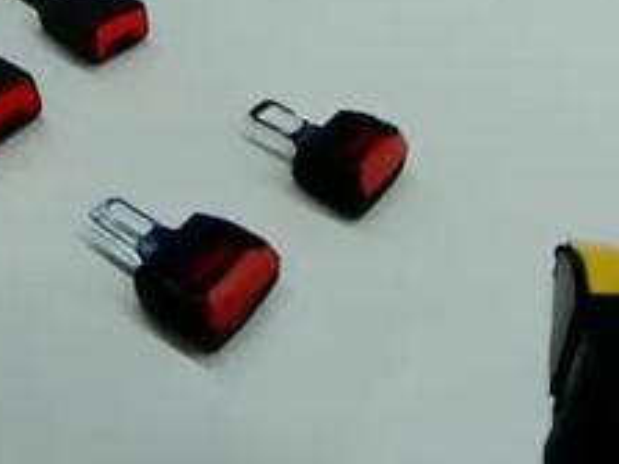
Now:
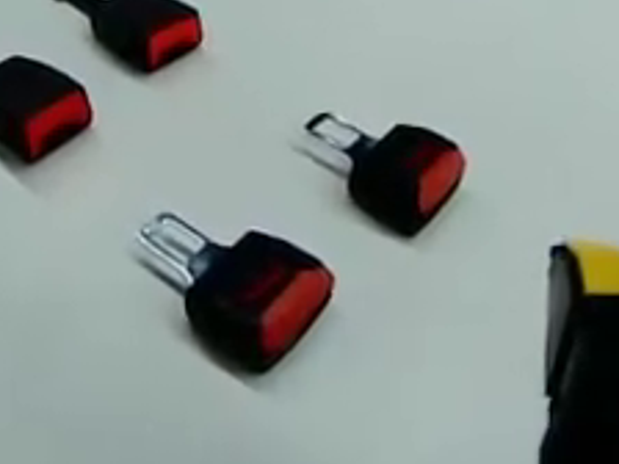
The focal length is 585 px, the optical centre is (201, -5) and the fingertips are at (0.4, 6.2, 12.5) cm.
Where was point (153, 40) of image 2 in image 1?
[100, 32]
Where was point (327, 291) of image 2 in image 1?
[274, 271]
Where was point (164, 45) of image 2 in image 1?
[111, 37]
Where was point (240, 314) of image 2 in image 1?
[187, 294]
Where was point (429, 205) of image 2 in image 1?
[373, 188]
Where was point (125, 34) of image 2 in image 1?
[73, 27]
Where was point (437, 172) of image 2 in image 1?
[379, 156]
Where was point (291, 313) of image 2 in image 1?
[238, 292]
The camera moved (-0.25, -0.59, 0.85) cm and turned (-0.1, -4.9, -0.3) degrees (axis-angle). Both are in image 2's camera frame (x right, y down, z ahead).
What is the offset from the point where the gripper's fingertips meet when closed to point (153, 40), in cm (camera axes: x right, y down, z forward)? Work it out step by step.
Same point in image 1: (100, 32)
Lens distortion: small
Without the rotation = (100, 32) rotated by (0.1, 4.9, 0.3) degrees = (151, 30)
Shift in y = 30 - 40 = -10 px
Pixels from centre = 30 - (-5) = 35 px
Depth = (focal length · move down - pixels from centre · move ahead) / shift = (585 · (-0.59) - 35 · 0.85) / (-10) = (-345.15 - 29.75) / (-10) = -374.9 / (-10) = 37.5 cm
Right of the camera = (x - centre x) · depth / focal length = (153 - 201) · 37.5 / 585 = -3.1 cm
Down from the camera = (y - centre y) · depth / focal length = (40 - (-5)) · 37.5 / 585 = 2.9 cm
From the fingertips = (right, down, depth) - fingertips = (-3.1, 2.9, 37.5) - (0.4, 6.2, 12.5) = (-3.5, -3.3, 25.0) cm
If I closed now, would that point be between the fingertips? no
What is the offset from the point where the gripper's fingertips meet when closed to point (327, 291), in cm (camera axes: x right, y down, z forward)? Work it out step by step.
Same point in image 1: (274, 271)
Lens distortion: too large to triangulate
Depth by eye ≈ 21.4 cm
Right of the camera ≈ 5.2 cm
Down from the camera ≈ 12.2 cm
From the fingertips = (right, down, depth) - fingertips = (5.2, 12.2, 21.4) - (0.4, 6.2, 12.5) = (4.8, 6.0, 8.9) cm
If I closed now, would that point be between the fingertips? no
